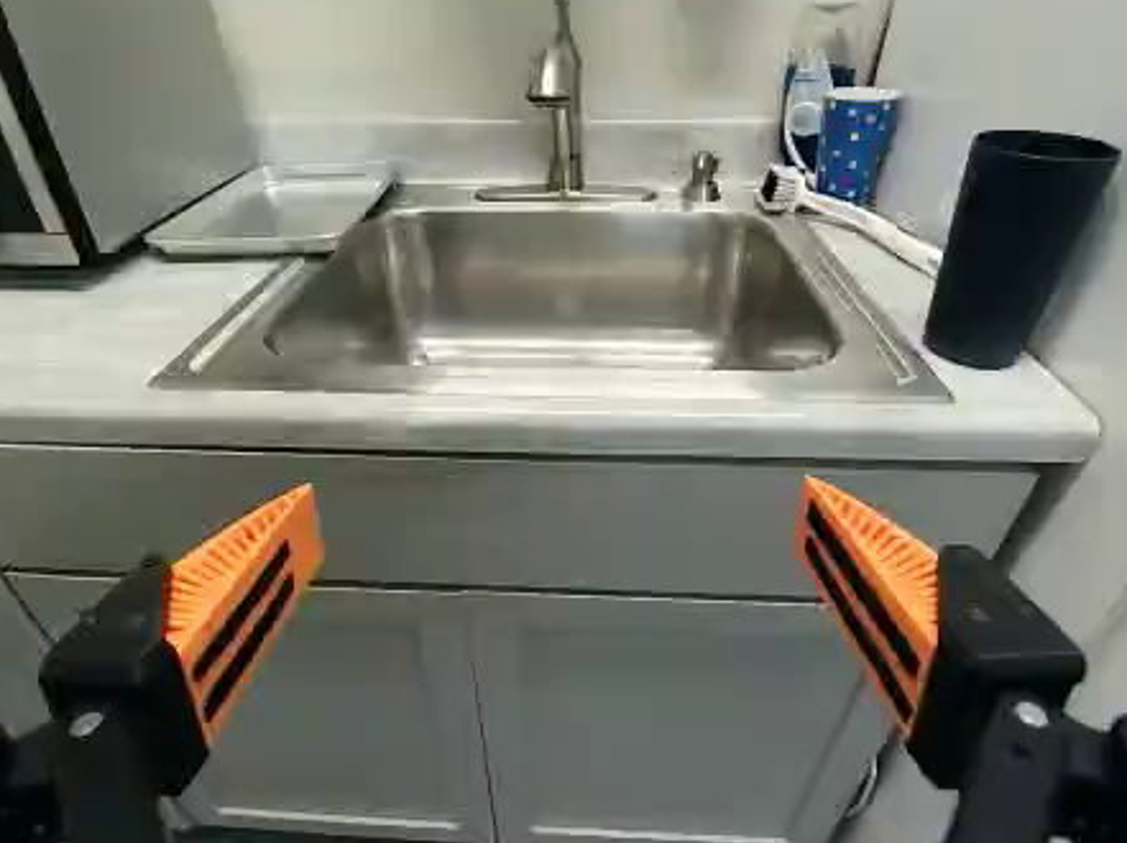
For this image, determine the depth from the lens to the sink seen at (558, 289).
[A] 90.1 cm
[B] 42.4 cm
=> [A]
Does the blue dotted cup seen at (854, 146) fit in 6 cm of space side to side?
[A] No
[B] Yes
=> [A]
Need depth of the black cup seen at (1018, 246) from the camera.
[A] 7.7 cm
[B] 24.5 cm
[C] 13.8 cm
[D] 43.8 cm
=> [D]
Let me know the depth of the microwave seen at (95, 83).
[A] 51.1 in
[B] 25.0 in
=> [B]
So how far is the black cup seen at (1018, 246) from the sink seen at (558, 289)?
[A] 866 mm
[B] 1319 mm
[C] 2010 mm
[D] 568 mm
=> [D]
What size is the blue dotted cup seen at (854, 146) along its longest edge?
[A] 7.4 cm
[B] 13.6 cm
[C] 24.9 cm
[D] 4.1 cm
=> [B]
